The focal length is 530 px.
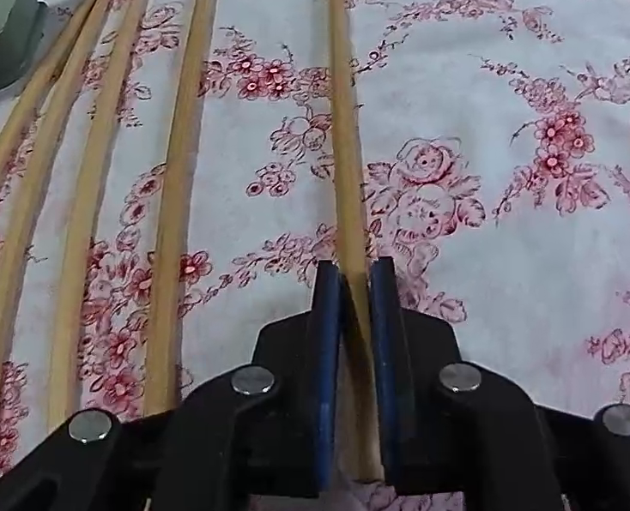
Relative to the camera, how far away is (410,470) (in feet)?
0.230

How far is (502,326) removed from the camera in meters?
0.123

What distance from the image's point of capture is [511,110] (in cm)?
15.5

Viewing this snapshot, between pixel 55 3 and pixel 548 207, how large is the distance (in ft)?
0.786

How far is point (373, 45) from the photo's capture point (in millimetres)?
177

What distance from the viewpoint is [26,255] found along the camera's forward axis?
0.489 ft

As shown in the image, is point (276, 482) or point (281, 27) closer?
point (276, 482)

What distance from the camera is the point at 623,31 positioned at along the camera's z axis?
167 millimetres

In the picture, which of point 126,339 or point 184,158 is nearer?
point 126,339

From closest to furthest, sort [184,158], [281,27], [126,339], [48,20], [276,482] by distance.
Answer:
1. [276,482]
2. [126,339]
3. [184,158]
4. [281,27]
5. [48,20]

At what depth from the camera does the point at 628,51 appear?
0.530 feet

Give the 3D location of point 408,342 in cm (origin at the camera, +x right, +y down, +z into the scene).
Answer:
(1.6, 1.6, 9.2)

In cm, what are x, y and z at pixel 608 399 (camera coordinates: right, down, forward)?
(6.8, 3.8, 11.0)

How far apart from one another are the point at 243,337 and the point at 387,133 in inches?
2.92

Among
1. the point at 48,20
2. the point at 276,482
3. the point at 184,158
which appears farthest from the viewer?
the point at 48,20

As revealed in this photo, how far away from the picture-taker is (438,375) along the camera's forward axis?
0.081 meters

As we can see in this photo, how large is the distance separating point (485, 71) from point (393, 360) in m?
0.119

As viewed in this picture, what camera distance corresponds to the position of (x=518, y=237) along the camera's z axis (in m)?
0.133

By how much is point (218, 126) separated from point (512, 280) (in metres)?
0.102

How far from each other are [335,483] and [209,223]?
0.078m

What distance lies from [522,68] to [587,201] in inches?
2.27

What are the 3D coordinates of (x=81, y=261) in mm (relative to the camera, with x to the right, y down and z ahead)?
(-68, 4, 145)

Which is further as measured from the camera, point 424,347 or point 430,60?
point 430,60
